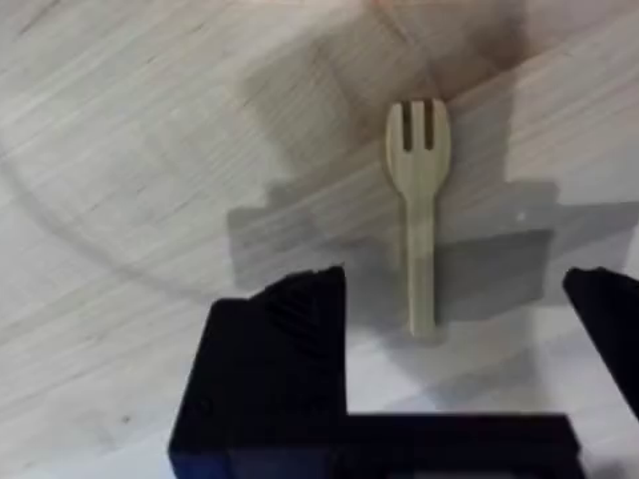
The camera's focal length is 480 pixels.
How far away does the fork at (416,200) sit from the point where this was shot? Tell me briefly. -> About 0.201 m.
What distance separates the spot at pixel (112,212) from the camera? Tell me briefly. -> 0.205 m or so.
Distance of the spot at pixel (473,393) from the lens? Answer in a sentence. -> The camera is 0.258 m from the spot at pixel (473,393).
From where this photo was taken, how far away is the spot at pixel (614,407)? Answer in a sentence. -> The depth is 0.266 m.
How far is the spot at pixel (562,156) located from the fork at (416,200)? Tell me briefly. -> Straight line: 0.064 m.
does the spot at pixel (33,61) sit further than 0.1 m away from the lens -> Yes
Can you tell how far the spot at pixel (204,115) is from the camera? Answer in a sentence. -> That's 0.188 m.
